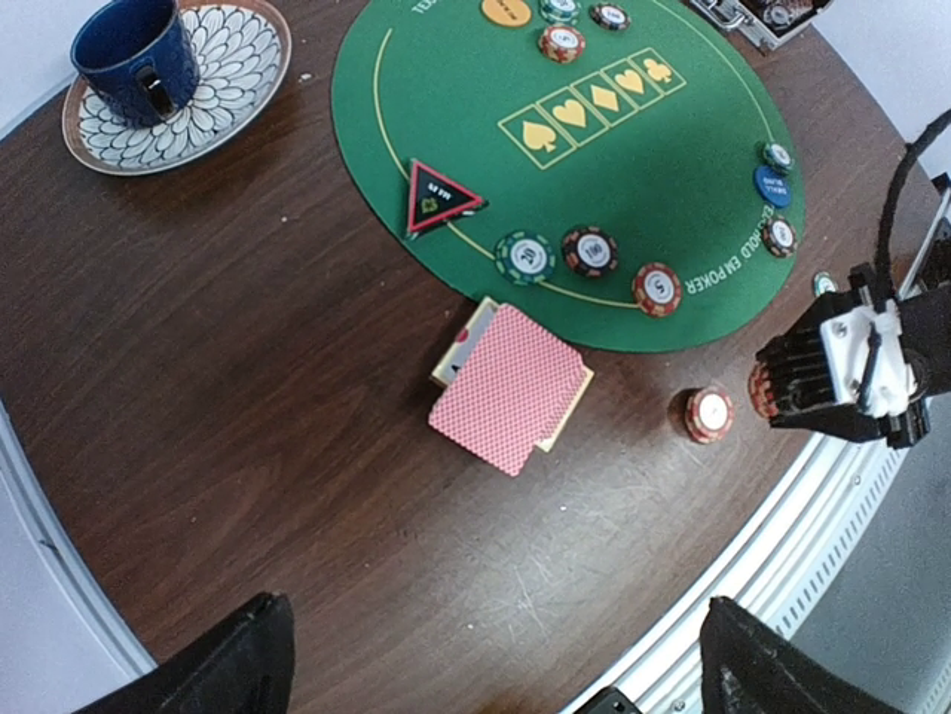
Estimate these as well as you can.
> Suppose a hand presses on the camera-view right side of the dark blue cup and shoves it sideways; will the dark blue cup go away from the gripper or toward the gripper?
away from the gripper
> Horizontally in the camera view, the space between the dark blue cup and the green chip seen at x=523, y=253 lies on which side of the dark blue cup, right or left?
right
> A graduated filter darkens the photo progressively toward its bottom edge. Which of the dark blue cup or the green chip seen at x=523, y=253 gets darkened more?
the green chip
